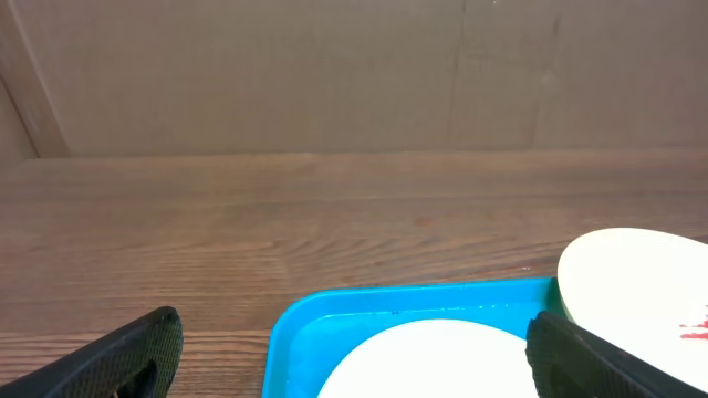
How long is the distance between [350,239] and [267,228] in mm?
100

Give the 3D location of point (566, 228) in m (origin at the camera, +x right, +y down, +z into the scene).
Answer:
(0.238, 0.032, 0.403)

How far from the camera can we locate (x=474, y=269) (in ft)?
1.156

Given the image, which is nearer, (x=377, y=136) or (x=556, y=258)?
(x=556, y=258)

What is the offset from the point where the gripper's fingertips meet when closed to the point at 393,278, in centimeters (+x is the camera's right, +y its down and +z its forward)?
(3.6, 4.1, 24.9)

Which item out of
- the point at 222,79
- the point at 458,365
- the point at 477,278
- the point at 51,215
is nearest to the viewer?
the point at 458,365

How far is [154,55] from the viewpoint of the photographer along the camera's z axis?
1.764 feet

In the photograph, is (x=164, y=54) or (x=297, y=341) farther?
(x=164, y=54)

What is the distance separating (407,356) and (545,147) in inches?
19.50

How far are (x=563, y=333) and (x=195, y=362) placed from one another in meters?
0.271

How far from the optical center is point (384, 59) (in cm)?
54.7

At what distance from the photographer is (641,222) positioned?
16.09 inches

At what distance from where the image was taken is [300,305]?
0.965 ft

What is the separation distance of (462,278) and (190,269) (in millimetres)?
269

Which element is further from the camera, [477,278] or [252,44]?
[252,44]

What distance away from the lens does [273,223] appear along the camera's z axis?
1.398ft

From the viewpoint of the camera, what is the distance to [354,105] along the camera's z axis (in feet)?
1.910

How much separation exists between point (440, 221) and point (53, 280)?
40.7 cm

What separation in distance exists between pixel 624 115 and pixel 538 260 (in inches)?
16.31

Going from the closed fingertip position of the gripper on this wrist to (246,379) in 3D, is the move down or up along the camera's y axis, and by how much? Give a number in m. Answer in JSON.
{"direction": "down", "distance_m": 0.096}

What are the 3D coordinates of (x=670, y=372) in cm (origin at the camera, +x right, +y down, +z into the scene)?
(21.4, 11.7, 24.3)

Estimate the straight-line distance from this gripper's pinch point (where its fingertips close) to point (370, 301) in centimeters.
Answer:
21.7

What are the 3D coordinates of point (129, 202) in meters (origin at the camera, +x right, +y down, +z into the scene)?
(-0.300, 0.004, 0.473)

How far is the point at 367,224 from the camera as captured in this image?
0.420 m

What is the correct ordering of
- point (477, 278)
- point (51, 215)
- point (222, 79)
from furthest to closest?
point (222, 79), point (51, 215), point (477, 278)

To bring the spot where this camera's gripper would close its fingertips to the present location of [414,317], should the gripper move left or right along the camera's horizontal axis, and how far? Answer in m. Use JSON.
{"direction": "right", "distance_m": 0.050}

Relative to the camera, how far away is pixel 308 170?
1.784 feet
